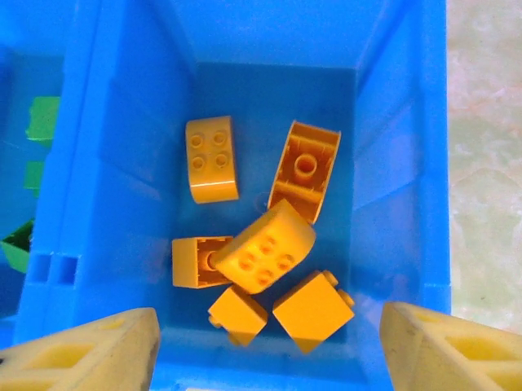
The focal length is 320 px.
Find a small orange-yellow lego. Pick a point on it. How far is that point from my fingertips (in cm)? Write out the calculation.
Where the fingertips would meet: pixel (269, 320), depth ≈ 9.3 cm
Small orange-yellow lego: pixel (314, 309), depth ≈ 19.0 cm
Forward = object depth − fingertip depth = 19.0 − 9.3 = 9.7 cm
Right of the fingertips ≈ 2.9 cm
Down from the fingertips ≈ 3.2 cm
Distance = √(forward² + right² + down²) = √(9.7² + 2.9² + 3.2²) = 10.6 cm
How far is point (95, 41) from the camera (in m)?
0.139
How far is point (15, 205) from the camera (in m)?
0.242
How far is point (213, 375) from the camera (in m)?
0.168
